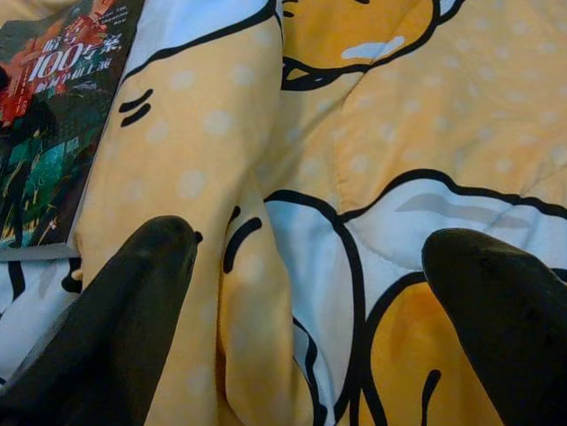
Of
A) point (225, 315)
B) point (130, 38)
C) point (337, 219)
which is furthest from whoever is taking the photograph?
point (130, 38)

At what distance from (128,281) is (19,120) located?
0.202m

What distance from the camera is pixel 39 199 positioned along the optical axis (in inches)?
6.93

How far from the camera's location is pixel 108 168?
0.153 meters

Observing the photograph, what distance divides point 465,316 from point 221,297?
3.24 inches

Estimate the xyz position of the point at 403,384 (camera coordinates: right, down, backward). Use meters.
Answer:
(0.051, 0.073, -0.156)

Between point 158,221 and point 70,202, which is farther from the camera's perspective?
point 70,202

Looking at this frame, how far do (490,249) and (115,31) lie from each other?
0.766 feet

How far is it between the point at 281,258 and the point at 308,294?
2.0 centimetres

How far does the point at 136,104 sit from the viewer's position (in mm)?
158

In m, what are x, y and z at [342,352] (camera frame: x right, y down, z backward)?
(0.025, 0.059, -0.154)

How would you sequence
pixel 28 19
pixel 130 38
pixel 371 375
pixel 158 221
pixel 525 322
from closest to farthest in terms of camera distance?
pixel 525 322 → pixel 158 221 → pixel 371 375 → pixel 130 38 → pixel 28 19

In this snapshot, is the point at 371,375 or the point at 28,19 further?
the point at 28,19

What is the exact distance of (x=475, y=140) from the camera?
194 millimetres

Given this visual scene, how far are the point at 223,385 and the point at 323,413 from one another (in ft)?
0.140

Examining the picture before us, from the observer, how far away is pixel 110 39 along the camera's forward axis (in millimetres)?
215

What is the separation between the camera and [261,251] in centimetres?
14.3

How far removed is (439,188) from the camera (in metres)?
0.179

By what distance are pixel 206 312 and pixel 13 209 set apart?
0.401ft

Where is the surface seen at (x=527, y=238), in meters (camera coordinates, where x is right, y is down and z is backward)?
(0.114, 0.012, -0.170)

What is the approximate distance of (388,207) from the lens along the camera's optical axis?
0.579 feet

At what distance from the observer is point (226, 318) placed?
0.134 meters

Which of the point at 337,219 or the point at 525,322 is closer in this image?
the point at 525,322
